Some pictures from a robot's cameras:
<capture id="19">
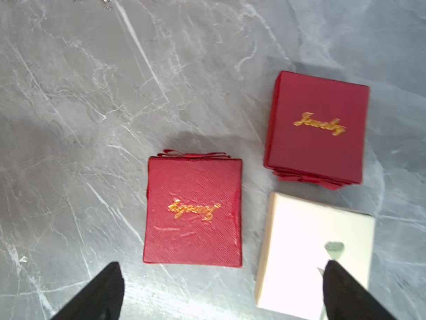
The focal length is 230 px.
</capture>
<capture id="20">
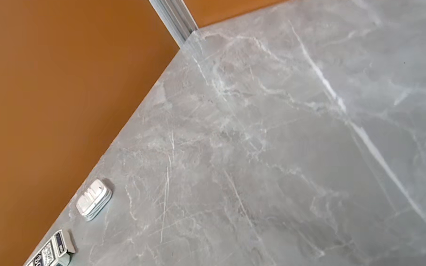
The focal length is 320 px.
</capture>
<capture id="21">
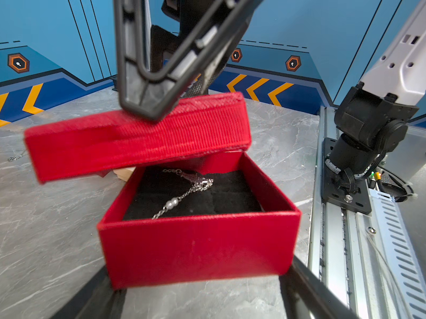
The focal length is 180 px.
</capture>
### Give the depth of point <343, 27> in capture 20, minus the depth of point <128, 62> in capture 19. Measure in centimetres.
19.6 cm

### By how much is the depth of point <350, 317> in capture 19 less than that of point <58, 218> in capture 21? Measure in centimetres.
18.0 cm

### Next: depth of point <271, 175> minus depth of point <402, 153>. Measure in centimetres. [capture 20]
4.7 cm

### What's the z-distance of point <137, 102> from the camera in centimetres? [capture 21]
6.3 cm

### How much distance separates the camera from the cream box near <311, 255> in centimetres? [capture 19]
19.9 cm

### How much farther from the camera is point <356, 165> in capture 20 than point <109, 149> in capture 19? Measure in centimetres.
5.5 cm

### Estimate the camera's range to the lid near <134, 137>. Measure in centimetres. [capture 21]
6.7 cm

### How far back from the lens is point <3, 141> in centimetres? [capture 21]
37.7 cm

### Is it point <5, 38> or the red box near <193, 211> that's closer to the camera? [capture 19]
the red box near <193, 211>

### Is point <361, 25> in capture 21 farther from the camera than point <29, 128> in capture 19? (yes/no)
yes

